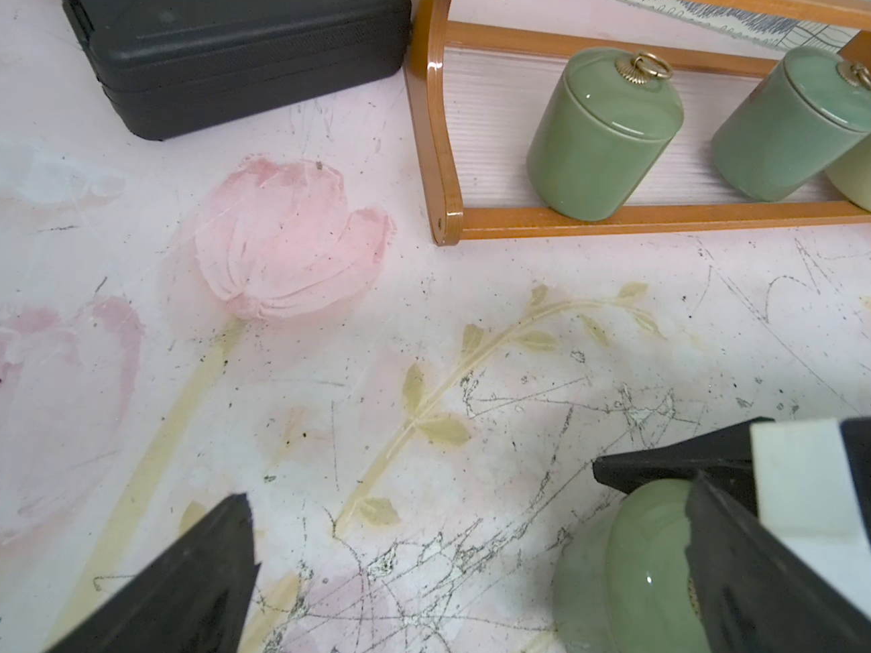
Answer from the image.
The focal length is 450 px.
TCP lateral offset to the green canister seen at (615, 112):
76 millimetres to the right
the green canister seen at (615, 112) depth:
244 millimetres
Own-frame vertical fingertip shift toward the green canister seen at (615, 112):
up
